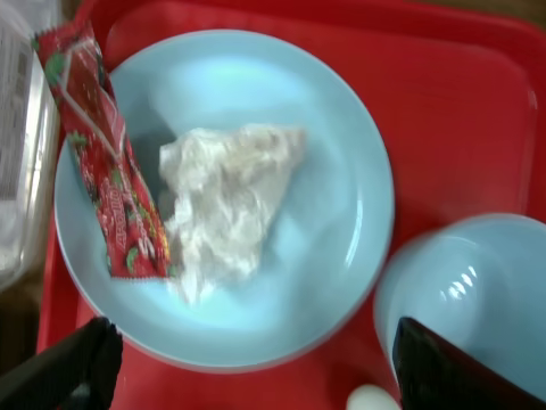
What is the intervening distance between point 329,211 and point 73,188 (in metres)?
0.148

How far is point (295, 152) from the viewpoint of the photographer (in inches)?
8.23

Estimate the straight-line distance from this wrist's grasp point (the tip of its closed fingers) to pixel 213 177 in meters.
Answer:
0.107

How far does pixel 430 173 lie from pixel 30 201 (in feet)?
0.786

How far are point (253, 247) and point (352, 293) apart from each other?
0.063m

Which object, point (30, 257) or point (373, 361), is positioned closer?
point (30, 257)

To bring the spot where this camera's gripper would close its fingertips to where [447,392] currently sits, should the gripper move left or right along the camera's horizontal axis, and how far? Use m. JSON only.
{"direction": "right", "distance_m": 0.038}

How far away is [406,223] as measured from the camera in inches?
9.38

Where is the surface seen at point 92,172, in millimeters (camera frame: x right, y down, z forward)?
(-98, -18, 197)

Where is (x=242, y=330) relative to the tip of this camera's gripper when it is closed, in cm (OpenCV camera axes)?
(-1.3, 4.0, 12.2)

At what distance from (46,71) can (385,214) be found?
7.75 inches

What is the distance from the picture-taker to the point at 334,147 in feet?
0.738

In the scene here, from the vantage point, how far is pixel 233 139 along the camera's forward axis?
197 millimetres

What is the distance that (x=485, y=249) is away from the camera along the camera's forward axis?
236 mm

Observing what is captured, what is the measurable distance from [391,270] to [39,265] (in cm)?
20.6

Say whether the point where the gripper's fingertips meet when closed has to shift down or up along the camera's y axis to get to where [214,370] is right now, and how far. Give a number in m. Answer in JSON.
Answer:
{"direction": "down", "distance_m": 0.057}

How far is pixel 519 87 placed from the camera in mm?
248

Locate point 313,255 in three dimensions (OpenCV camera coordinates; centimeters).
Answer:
(2.4, 3.1, 22.5)

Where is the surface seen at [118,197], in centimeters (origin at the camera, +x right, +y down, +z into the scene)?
(-8.3, -0.4, 19.6)

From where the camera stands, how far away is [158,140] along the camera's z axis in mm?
216

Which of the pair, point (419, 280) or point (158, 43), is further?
point (419, 280)

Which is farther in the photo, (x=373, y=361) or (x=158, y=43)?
(x=373, y=361)

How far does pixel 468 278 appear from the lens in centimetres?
24.0

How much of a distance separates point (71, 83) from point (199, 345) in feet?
0.511

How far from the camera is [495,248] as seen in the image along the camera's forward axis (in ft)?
0.762
